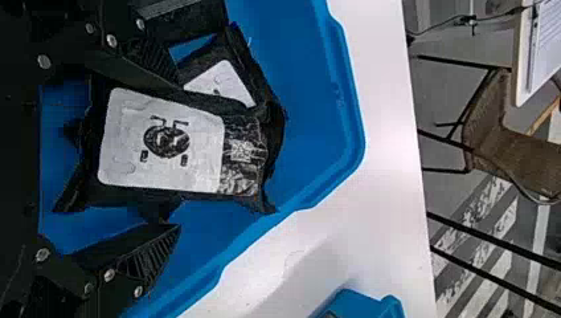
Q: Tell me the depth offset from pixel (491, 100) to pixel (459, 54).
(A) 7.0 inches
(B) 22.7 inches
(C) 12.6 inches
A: B
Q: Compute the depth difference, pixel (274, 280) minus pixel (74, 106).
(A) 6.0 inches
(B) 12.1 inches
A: A
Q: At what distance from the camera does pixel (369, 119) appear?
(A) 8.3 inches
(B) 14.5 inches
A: B
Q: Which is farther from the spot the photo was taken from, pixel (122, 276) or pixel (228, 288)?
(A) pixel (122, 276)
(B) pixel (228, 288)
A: B
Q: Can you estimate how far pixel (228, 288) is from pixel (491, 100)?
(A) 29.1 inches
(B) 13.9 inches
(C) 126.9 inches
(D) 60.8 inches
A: D
